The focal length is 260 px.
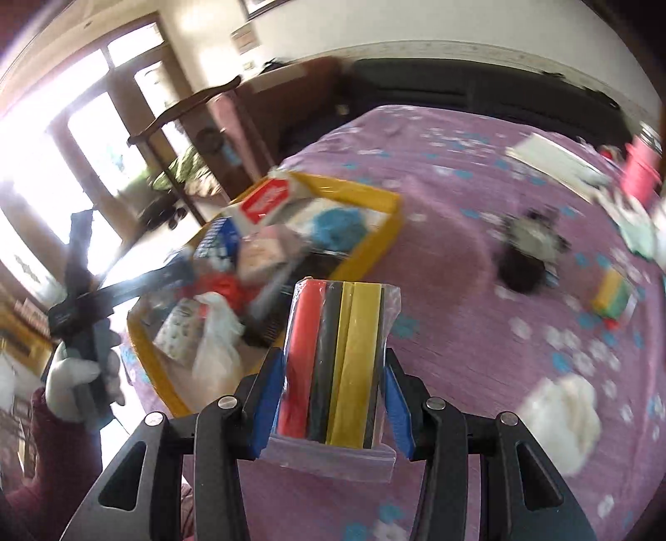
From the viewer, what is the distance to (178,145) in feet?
7.773

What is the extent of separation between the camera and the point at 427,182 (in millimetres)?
332

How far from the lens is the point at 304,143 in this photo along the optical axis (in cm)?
123.3

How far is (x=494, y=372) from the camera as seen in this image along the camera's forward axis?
0.174 metres

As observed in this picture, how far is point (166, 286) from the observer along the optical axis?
246 millimetres

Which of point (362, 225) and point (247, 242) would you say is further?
point (247, 242)

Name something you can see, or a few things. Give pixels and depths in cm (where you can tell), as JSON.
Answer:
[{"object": "white cloth", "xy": [557, 412]}, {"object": "pink bottle", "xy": [640, 170]}, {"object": "yellow box", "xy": [374, 249], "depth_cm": 25.7}, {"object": "black pot", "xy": [524, 258], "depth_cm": 17.9}]

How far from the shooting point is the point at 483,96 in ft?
2.901

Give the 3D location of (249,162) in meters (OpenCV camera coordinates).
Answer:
(-0.464, -0.728, 1.310)

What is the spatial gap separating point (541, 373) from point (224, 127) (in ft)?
5.307

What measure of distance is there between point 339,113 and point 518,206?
149.9 cm

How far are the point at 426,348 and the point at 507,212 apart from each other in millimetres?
223

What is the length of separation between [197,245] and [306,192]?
180mm

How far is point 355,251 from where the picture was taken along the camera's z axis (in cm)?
23.2

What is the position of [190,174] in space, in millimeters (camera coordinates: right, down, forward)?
(-1201, -981, 1825)

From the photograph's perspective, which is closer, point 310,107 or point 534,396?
point 534,396

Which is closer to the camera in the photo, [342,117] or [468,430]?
[468,430]

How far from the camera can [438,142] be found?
41.9 cm
